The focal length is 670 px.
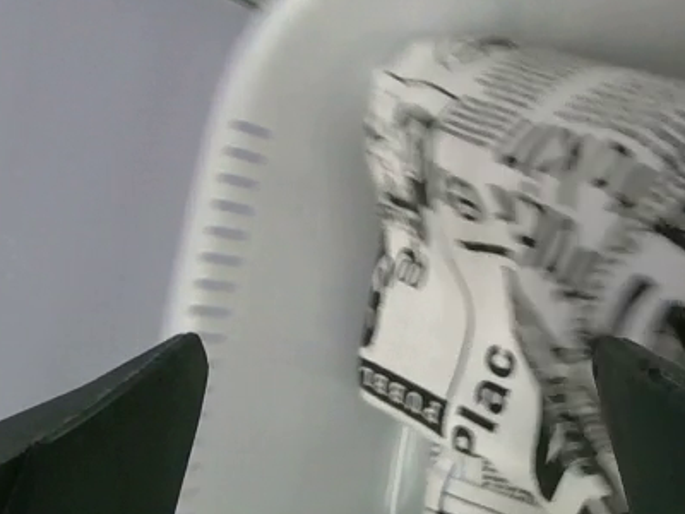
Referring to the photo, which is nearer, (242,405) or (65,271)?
(242,405)

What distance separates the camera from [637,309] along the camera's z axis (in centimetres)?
20.4

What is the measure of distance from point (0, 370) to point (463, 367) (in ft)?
0.940

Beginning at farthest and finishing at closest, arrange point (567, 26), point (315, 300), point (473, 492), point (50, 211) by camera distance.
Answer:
point (50, 211)
point (315, 300)
point (473, 492)
point (567, 26)

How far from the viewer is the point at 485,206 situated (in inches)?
10.67

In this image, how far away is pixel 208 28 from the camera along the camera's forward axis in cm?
48.4

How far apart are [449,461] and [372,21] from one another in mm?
216

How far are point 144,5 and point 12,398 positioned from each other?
261 mm

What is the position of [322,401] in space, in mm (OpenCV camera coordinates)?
(-10, 80, 371)

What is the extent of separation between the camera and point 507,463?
0.939 feet

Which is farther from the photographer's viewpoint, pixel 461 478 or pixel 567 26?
pixel 461 478

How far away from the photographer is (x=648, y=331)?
0.201 metres

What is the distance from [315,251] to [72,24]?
8.31 inches

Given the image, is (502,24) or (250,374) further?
(250,374)

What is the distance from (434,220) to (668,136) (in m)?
0.131

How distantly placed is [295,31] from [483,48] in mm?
82

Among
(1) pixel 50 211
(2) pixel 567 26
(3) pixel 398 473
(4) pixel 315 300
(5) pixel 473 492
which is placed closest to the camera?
(2) pixel 567 26

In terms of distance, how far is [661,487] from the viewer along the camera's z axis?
10.9 centimetres

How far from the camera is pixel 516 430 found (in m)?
0.283

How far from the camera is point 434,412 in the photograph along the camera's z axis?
316mm

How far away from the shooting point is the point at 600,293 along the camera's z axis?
22.1 cm

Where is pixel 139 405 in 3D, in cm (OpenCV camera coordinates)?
(-3.3, 2.5, 11.5)

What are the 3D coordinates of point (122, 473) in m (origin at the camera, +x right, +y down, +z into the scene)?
(-0.034, 0.034, 0.108)
